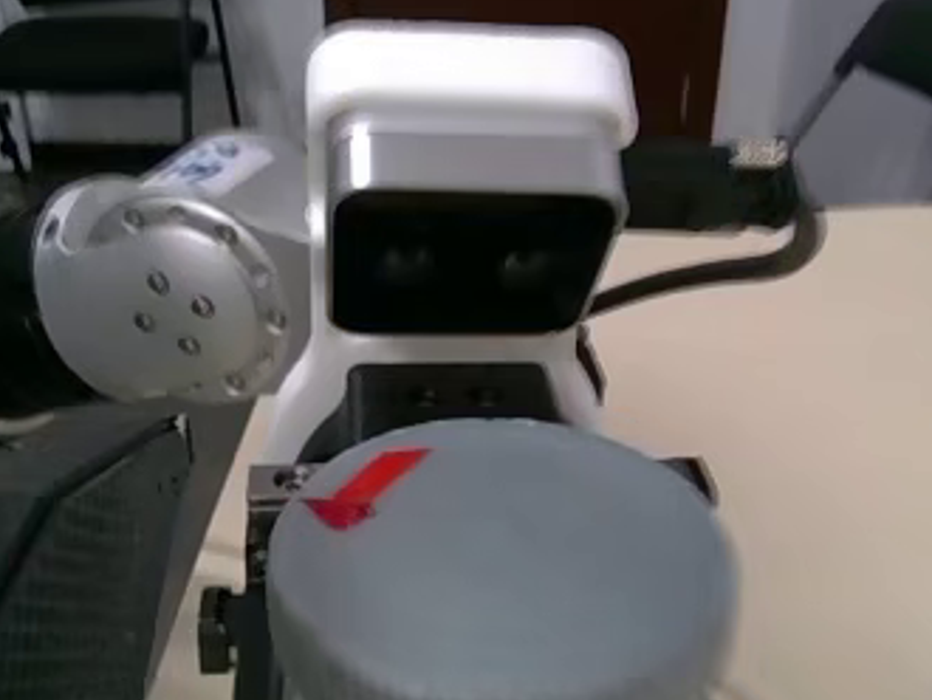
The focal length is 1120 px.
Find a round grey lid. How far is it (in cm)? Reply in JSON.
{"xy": [509, 594], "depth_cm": 9.6}
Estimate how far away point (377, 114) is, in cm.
15.5
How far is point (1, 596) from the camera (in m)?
0.066
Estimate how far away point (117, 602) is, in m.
0.082
